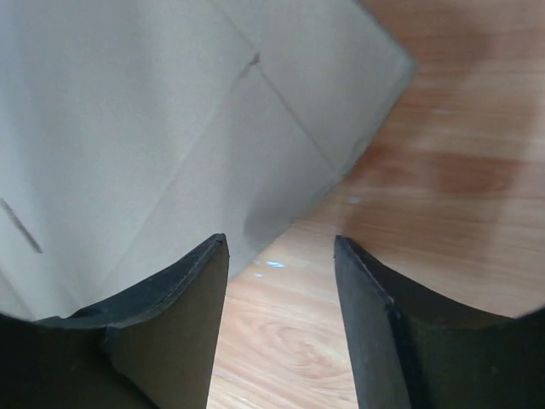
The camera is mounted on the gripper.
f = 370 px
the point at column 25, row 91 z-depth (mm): 239
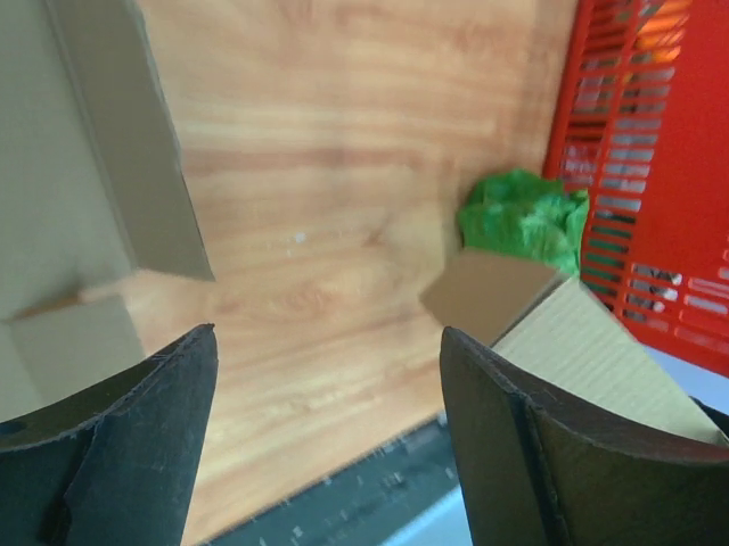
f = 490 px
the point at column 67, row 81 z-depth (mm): 220
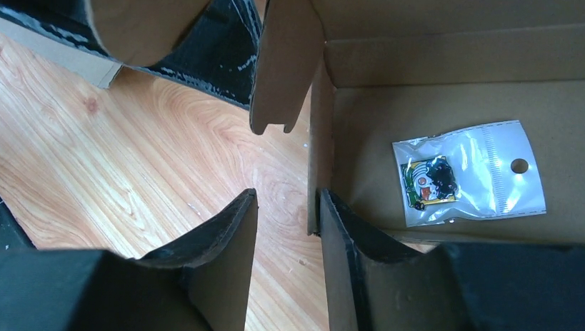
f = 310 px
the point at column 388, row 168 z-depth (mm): 185
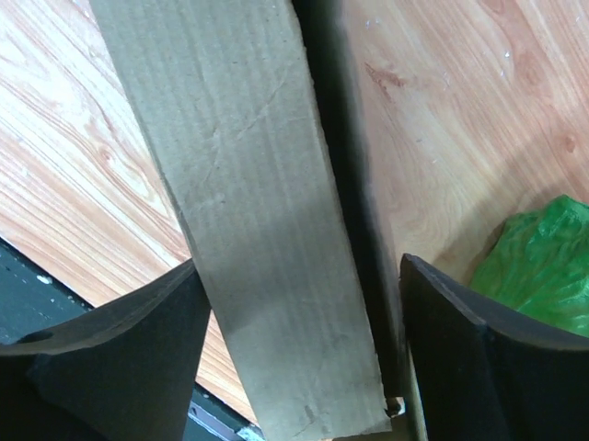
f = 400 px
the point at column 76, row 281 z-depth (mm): 223
